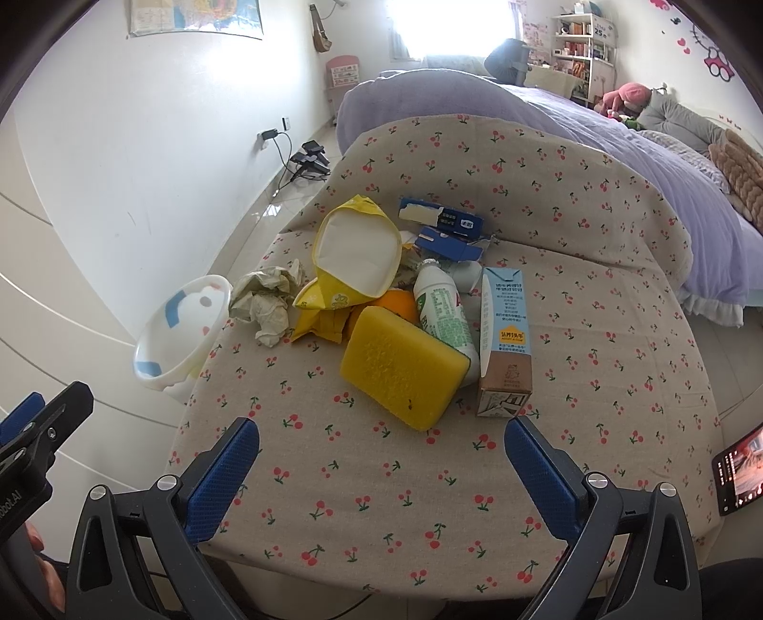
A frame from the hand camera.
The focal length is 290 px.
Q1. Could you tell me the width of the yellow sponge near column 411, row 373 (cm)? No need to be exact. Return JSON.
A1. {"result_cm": 6}

